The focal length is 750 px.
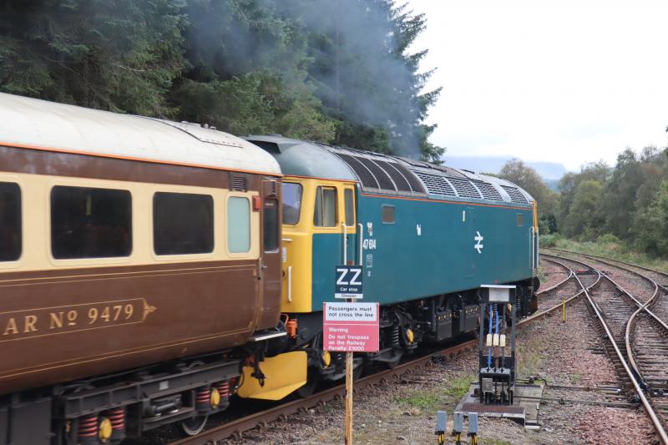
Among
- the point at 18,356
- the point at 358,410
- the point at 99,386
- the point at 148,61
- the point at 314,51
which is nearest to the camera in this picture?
the point at 18,356

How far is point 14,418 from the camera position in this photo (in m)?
5.84

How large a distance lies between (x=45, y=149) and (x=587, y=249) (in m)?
63.4

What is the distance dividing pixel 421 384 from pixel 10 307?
25.1ft

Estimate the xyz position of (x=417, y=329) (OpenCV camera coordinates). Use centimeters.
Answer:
(145, 186, 1303)

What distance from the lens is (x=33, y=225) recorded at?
5613mm

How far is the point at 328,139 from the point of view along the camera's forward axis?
23.1 metres

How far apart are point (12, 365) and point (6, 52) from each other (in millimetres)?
5342

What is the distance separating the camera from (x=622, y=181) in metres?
71.1

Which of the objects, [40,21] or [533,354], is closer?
[40,21]

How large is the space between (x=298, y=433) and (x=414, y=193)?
475cm

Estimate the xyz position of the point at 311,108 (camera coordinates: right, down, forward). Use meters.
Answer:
(-0.68, -3.35, 22.08)

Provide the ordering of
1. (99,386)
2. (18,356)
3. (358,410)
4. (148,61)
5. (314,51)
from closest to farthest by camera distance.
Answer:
(18,356)
(99,386)
(358,410)
(148,61)
(314,51)

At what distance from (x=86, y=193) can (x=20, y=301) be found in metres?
1.07

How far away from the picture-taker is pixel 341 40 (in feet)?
84.5

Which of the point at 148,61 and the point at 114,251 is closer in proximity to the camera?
the point at 114,251

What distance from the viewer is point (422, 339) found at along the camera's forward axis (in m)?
13.3

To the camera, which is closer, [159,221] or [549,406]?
[159,221]

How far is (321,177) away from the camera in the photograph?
9828 mm

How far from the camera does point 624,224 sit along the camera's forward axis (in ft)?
235

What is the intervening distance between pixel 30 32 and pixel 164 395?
18.4 feet

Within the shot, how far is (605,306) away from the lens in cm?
2322

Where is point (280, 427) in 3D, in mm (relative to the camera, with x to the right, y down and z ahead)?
(-635, 2451, 8969)
